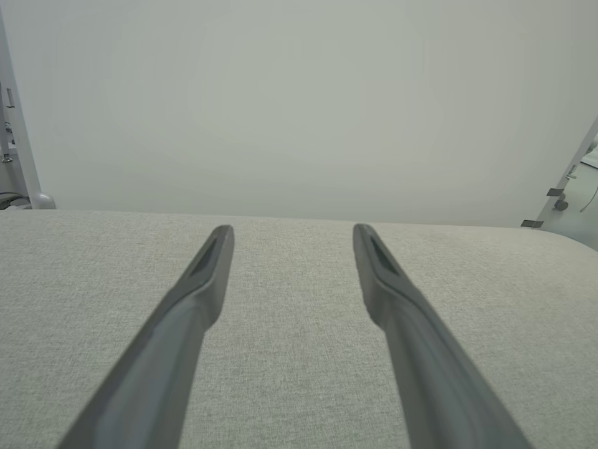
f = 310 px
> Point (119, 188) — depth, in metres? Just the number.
0.632
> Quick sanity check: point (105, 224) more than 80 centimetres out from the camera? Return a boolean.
False
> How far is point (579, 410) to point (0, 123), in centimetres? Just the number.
181.9
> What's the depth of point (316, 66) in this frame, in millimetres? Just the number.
550
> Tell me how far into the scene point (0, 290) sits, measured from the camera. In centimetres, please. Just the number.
25.0
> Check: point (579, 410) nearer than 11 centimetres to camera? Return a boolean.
False
